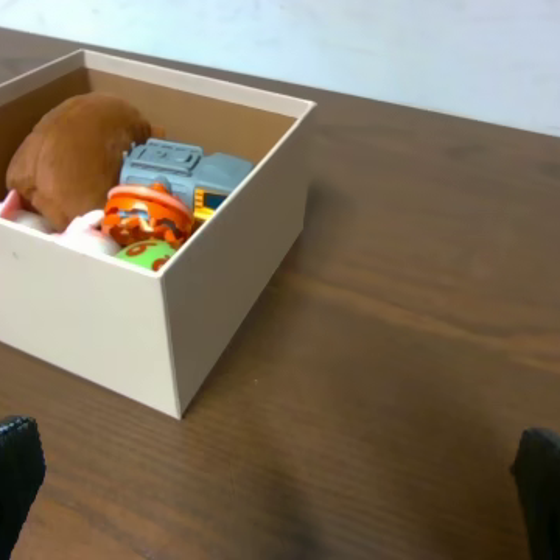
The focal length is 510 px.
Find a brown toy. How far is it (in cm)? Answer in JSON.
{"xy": [66, 164], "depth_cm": 30.2}
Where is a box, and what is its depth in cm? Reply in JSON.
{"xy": [131, 325], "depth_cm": 22.3}
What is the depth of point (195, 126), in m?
0.365
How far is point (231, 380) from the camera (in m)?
0.285
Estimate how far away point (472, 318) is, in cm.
33.2
